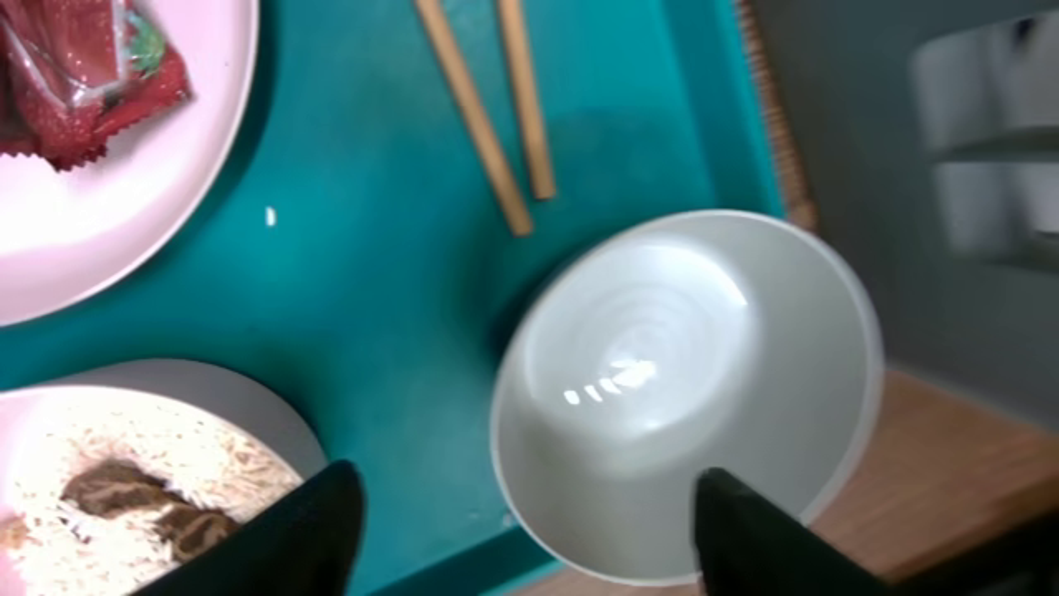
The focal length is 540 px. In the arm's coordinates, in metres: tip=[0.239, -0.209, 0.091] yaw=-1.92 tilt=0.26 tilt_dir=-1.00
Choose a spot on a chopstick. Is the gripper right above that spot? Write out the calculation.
Chopstick: pixel (523, 221)
Going straight down, the gripper lands at: (495, 370)
Error right in the image ≈ 0.012 m
Error up in the image ≈ 0.037 m
Image right, in the arm's axes = (cos(yaw), sin(yaw)) = (cos(-1.92), sin(-1.92)) = (-0.342, -0.940)
Image up, in the arm's axes = (-sin(yaw), cos(yaw)) = (0.940, -0.342)
Move = error right * image right + error up * image up = 0.012 * (-0.342, -0.940) + 0.037 * (0.940, -0.342) = (0.031, -0.024) m
Target = tip + move = (0.239, -0.209) + (0.031, -0.024) = (0.270, -0.233) m
Length of the move = sqrt(0.031^2 + (-0.024)^2) = 0.039 m
Lined up (within 0.02 m)? 0.039 >= 0.02, so no
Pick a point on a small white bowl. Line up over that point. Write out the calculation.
Small white bowl: pixel (692, 361)
Going straight down, the gripper lands at: (495, 370)
Error right in the image ≈ 0.078 m
Error up in the image ≈ -0.015 m
Image right, in the arm's axes = (cos(yaw), sin(yaw)) = (cos(-1.92), sin(-1.92)) = (-0.342, -0.940)
Image up, in the arm's axes = (-sin(yaw), cos(yaw)) = (0.940, -0.342)
Move = error right * image right + error up * image up = 0.078 * (-0.342, -0.940) + (-0.015) * (0.940, -0.342) = (-0.041, -0.068) m
Target = tip + move = (0.239, -0.209) + (-0.041, -0.068) = (0.198, -0.277) m
Length of the move = sqrt((-0.041)^2 + (-0.068)^2) = 0.079 m
Lined up before moving (within 0.02 m)? 0.079 >= 0.02, so no
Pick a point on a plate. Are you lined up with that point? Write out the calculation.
Plate: pixel (90, 217)
Going straight down, the gripper lands at: (495, 370)
Error right in the image ≈ -0.115 m
Error up in the image ≈ 0.039 m
Image right, in the arm's axes = (cos(yaw), sin(yaw)) = (cos(-1.92), sin(-1.92)) = (-0.342, -0.940)
Image up, in the arm's axes = (-sin(yaw), cos(yaw)) = (0.940, -0.342)
Move = error right * image right + error up * image up = -0.115 * (-0.342, -0.940) + 0.039 * (0.940, -0.342) = (0.076, 0.095) m
Target = tip + move = (0.239, -0.209) + (0.076, 0.095) = (0.315, -0.114) m
Length of the move = sqrt(0.076^2 + 0.095^2) = 0.122 m
Lined up (within 0.02 m)? 0.122 >= 0.02, so no
